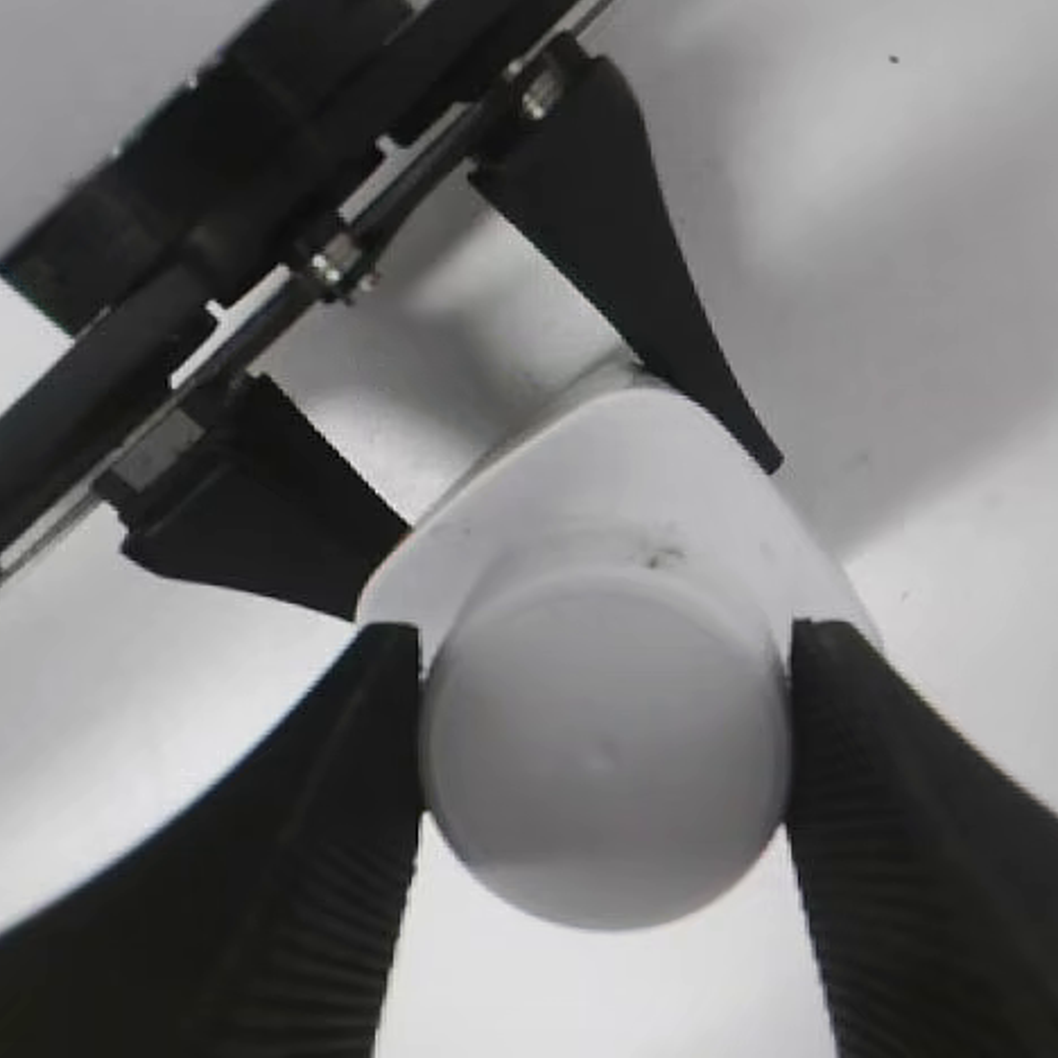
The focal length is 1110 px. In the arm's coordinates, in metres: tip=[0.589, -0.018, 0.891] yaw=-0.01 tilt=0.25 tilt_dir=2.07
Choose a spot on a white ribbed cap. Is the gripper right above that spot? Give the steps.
White ribbed cap: at (600, 749)
Going straight down, the gripper lands at: (609, 707)
Error right in the image ≈ 0.001 m
Error up in the image ≈ 0.002 m
Image right, in the arm's axes = (cos(yaw), sin(yaw)) = (cos(-0.01), sin(-0.01)) = (1.000, -0.010)
Image up, in the arm's axes = (-sin(yaw), cos(yaw)) = (0.010, 1.000)
Move = error right × image right + error up × image up = 0.001 × (1.000, -0.010) + 0.002 × (0.010, 1.000) = (0.001, 0.002) m
Goal = tip + move = (0.589, -0.018) + (0.001, 0.002) = (0.590, -0.016) m
Distance to move = √(0.001² + 0.002²) = 0.002 m
Lined up (within 0.02 m)? 0.002 < 0.02, so yes
